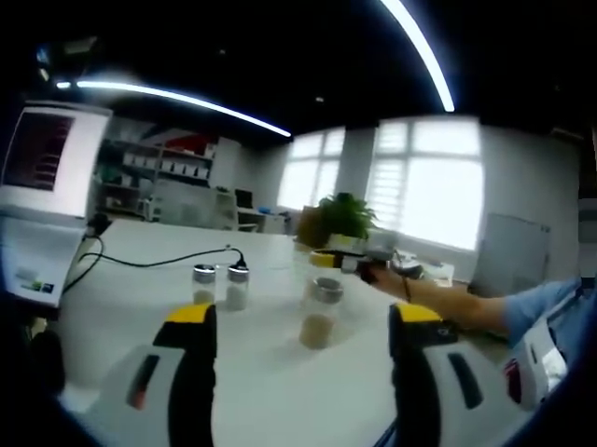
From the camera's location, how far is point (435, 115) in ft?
6.569

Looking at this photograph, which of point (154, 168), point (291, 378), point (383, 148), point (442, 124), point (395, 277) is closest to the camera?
point (291, 378)

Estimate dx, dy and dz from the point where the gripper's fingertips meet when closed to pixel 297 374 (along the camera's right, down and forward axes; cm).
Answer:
(-0.7, 17.5, 9.6)

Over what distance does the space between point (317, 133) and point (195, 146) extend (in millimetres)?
3099

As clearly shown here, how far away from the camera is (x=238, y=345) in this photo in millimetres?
258

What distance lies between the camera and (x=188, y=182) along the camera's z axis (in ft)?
13.792

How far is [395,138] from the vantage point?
2516 millimetres

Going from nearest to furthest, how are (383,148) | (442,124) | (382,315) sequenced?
(382,315), (442,124), (383,148)

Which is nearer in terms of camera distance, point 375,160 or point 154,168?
point 375,160

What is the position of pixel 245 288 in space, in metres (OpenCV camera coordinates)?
(-0.119, 0.139, 0.375)

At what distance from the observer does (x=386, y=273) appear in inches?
15.97

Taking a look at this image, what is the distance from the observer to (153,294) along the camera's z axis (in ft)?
0.983

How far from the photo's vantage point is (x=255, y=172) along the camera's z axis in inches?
211.45

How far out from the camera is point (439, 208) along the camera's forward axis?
199.1cm

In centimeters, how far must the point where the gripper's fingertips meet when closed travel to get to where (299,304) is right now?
37.7

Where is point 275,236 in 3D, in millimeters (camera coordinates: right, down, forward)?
(-201, 108, 1401)

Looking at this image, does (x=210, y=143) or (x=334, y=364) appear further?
(x=210, y=143)

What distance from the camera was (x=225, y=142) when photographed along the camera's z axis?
466.0cm

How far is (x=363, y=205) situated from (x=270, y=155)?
4.452 meters

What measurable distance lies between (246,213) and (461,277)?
128.73 inches

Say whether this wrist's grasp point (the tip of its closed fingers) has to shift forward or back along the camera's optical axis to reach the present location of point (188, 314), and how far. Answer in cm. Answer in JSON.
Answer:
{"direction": "back", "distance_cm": 3.9}

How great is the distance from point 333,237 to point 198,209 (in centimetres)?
104.4

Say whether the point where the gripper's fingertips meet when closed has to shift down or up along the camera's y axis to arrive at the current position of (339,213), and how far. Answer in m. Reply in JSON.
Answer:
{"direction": "up", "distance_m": 0.093}

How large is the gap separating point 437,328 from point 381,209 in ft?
9.045

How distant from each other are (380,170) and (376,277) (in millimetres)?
2630

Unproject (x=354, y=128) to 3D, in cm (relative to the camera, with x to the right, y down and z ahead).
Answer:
(90.5, -163.8, 306.5)

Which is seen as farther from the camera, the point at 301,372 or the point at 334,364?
the point at 334,364
